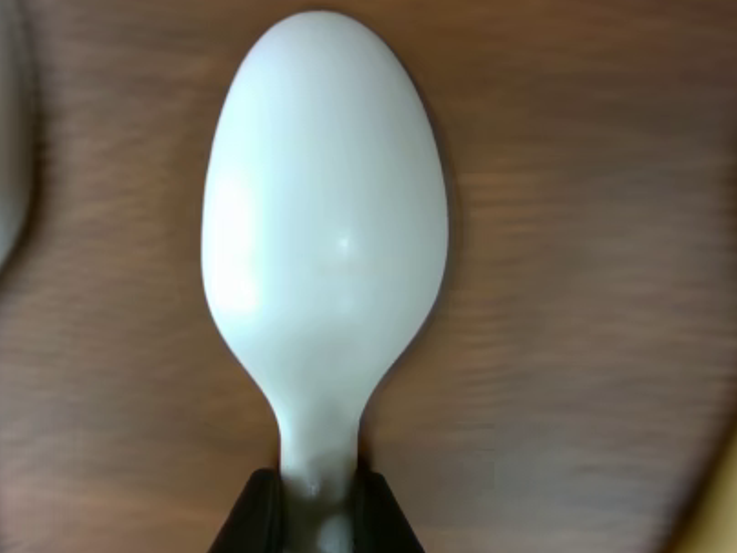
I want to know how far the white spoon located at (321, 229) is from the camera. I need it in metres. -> ~0.077m.
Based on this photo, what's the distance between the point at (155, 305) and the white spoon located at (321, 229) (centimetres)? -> ~2.9cm.
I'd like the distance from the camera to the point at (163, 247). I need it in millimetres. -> ~84mm.
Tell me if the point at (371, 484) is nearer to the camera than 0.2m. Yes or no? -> Yes.
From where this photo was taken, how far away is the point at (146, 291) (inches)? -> ~3.4in.
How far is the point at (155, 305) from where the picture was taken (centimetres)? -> ~8.6cm.
